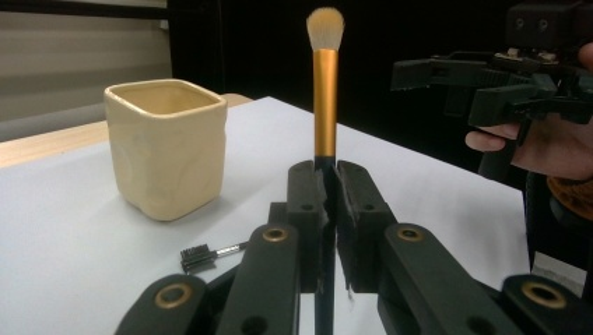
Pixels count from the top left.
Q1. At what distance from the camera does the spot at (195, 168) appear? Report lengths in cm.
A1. 27.3 centimeters

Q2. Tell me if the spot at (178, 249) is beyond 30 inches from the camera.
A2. No

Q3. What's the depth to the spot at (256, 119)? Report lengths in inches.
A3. 21.3 inches

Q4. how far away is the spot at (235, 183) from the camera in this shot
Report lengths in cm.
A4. 36.2 centimeters

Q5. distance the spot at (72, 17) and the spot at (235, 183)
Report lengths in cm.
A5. 136.9 centimeters

